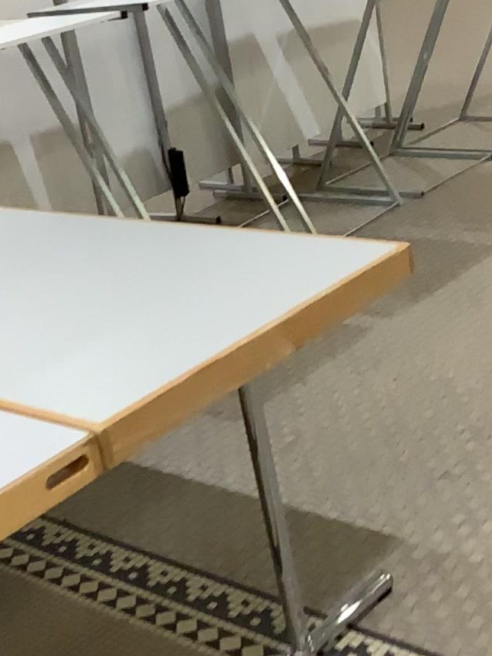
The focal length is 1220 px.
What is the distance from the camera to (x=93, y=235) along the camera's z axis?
107 inches

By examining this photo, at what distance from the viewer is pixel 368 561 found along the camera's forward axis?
269cm

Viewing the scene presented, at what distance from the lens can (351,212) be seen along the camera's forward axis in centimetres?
494

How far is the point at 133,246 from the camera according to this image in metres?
2.57

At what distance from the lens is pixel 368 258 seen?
231 cm

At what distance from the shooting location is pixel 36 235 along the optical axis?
2798 mm

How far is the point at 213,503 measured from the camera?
308 cm

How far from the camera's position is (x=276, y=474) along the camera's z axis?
121 inches

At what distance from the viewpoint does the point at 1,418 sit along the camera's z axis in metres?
1.90
